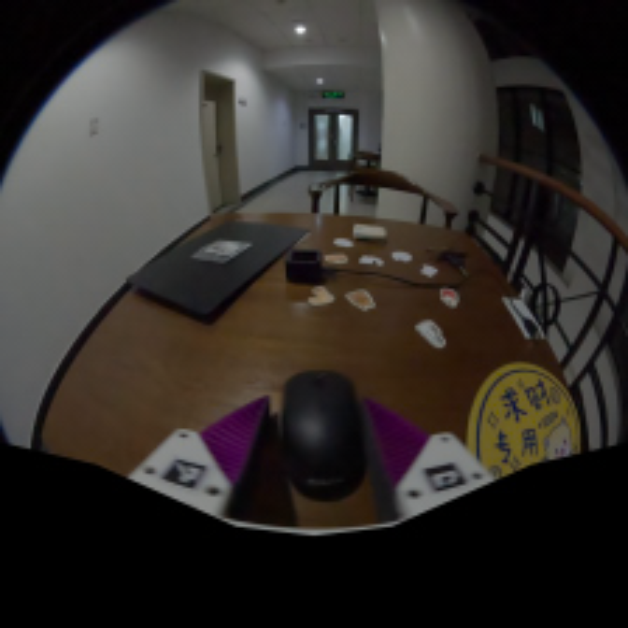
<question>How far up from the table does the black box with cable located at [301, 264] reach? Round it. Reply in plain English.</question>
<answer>It stands 3 cm high.</answer>
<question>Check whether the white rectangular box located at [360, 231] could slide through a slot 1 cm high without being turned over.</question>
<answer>no</answer>
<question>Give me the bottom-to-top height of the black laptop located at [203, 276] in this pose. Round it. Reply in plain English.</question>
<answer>It stands 2 cm high.</answer>
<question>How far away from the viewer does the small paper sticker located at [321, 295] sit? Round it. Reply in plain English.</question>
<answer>That's 33 cm.</answer>
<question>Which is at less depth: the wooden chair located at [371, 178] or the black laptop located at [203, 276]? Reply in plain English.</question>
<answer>The black laptop, I think.</answer>
